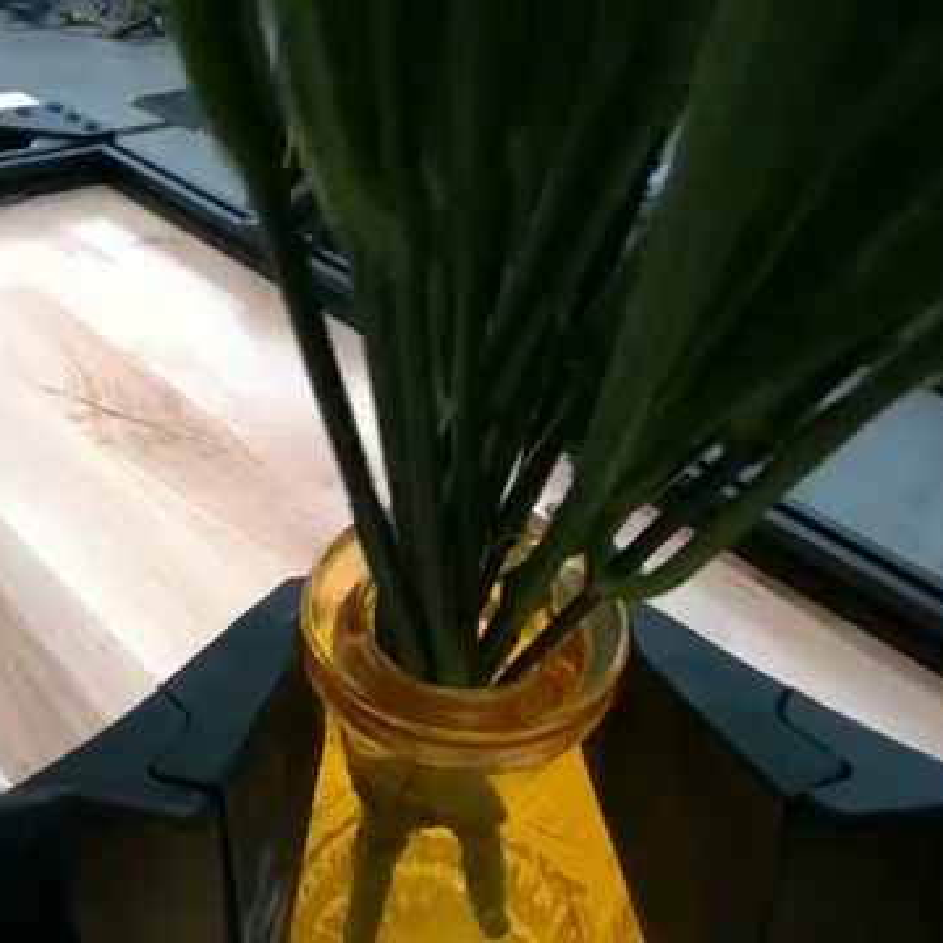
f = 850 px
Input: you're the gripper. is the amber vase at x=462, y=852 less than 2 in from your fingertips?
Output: Yes.
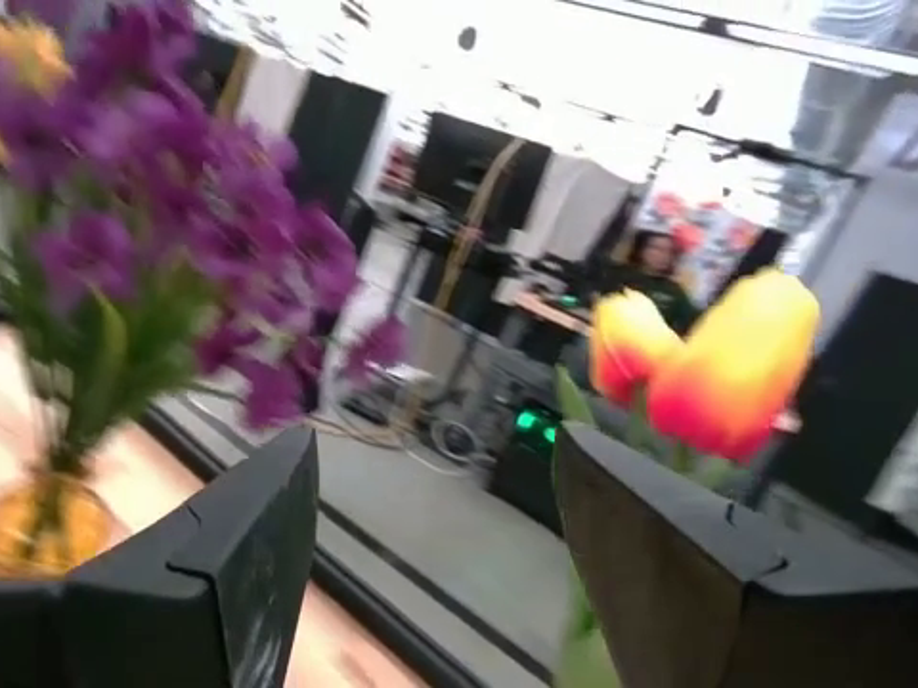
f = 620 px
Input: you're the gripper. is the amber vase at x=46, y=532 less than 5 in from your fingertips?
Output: No.
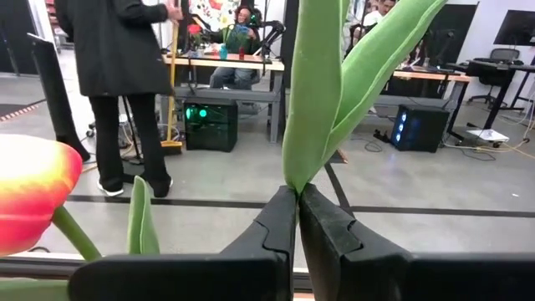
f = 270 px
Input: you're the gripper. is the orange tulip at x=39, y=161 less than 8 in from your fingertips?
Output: Yes.
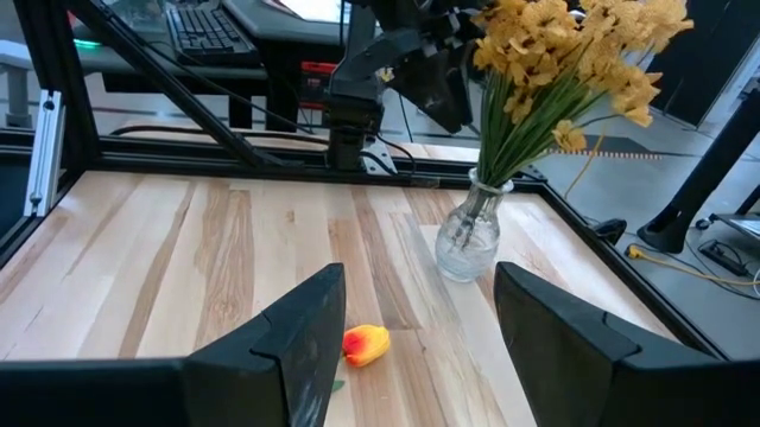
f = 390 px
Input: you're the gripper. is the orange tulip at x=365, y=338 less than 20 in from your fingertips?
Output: Yes.
